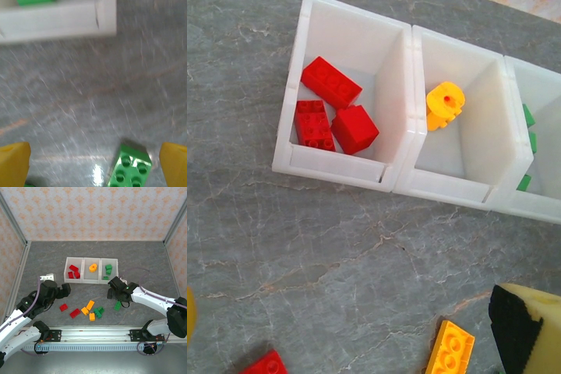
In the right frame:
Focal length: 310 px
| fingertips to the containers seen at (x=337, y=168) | 0.198 meters. |
